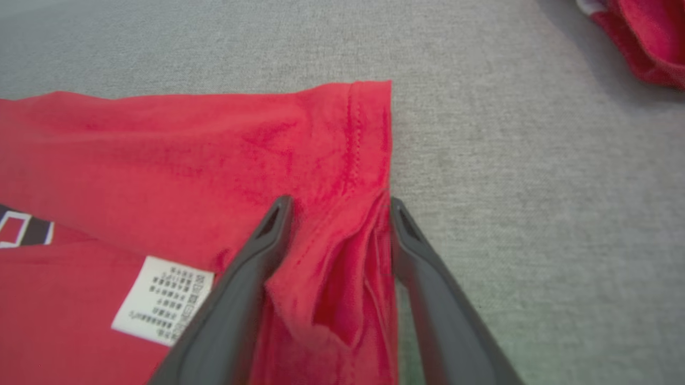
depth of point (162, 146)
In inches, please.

The camera is 4.2 in from point (162, 146).

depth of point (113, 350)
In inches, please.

The camera is 3.1 in from point (113, 350).

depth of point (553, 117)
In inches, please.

The camera is 4.3 in from point (553, 117).

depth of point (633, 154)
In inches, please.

The camera is 3.8 in from point (633, 154).

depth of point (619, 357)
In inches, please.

The camera is 2.8 in from point (619, 357).

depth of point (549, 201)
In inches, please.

The camera is 3.6 in from point (549, 201).

